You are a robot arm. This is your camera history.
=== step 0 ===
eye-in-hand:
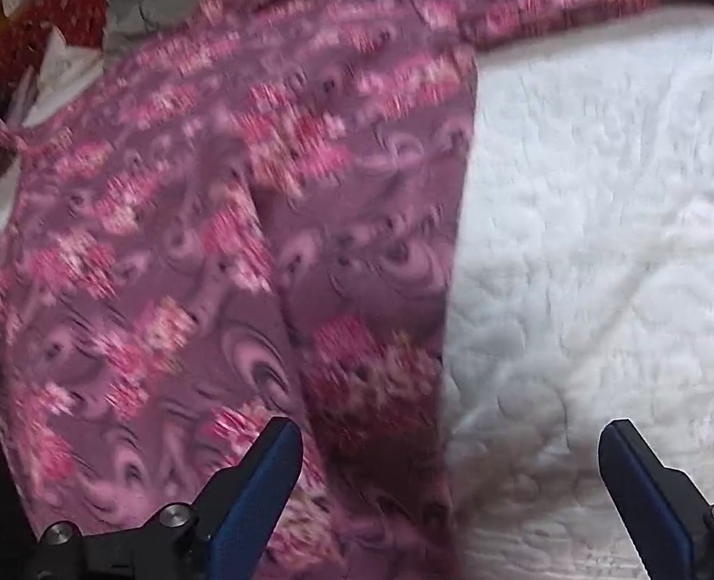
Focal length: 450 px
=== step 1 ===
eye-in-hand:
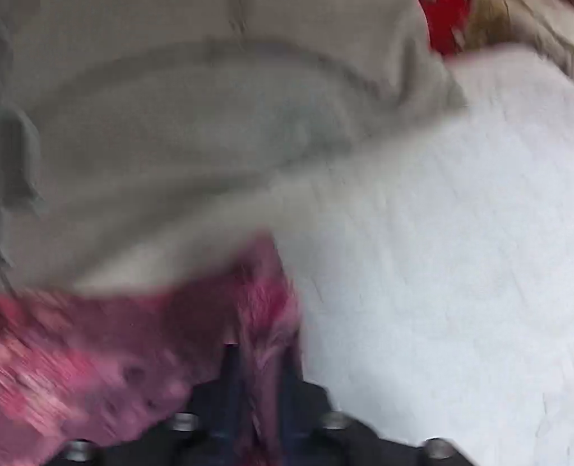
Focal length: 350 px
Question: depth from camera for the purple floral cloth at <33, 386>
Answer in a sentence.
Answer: The purple floral cloth at <33, 386> has a depth from the camera of 11.8 centimetres.

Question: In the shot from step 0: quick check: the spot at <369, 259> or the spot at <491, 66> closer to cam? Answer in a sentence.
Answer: Between the spot at <369, 259> and the spot at <491, 66>, the one more in the foreground is the spot at <369, 259>.

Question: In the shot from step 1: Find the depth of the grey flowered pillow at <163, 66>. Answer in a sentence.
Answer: Seen from the camera, the grey flowered pillow at <163, 66> lies at a depth of 13.0 centimetres.

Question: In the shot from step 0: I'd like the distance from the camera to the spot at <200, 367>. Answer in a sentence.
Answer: The distance from the camera to the spot at <200, 367> comes out to 15.3 centimetres.

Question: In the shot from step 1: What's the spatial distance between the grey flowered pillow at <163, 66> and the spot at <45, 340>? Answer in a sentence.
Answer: The 3D distance between the grey flowered pillow at <163, 66> and the spot at <45, 340> comes to 14.3 centimetres.

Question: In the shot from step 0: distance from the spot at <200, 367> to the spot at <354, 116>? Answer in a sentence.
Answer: The segment joining the spot at <200, 367> and the spot at <354, 116> has a length of 14.6 centimetres.

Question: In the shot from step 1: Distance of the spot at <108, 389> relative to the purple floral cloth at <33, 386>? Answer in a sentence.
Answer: Measured point to point, the purple floral cloth at <33, 386> and the spot at <108, 389> are 4.4 centimetres apart.

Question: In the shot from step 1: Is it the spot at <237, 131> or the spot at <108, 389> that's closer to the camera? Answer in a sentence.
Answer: Looking at the spot at <237, 131> and the spot at <108, 389>, what sits nearer the lens is the spot at <108, 389>.

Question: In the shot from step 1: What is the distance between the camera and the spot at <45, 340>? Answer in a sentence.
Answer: Judging by eye, the spot at <45, 340> is 13.5 centimetres from the camera.

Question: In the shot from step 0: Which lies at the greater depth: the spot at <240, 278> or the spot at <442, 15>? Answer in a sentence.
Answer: For the spot at <240, 278> versus the spot at <442, 15>, the deeper object is the spot at <442, 15>.

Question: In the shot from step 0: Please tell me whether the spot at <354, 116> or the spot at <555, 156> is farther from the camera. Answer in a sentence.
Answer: Of the spot at <354, 116> and the spot at <555, 156>, the one with the larger depth is the spot at <354, 116>.

